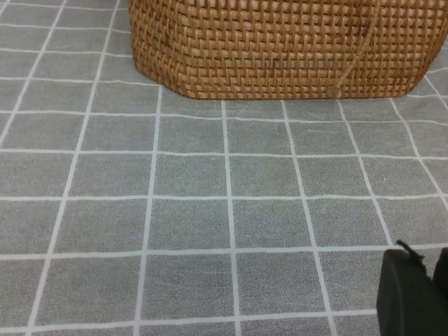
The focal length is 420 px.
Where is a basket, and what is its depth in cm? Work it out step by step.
Position in the image: (286, 47)
Edge pixels: (131, 50), (439, 50)
Apparent size = 439 - 131 = 308 px
Actual size ≈ 25.4 cm
Depth = focal length * actual size / apparent size = 420 * 25.4 / 308 = 34.6 cm
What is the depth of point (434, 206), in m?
0.286
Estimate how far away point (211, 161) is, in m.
0.286
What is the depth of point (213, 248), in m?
0.237
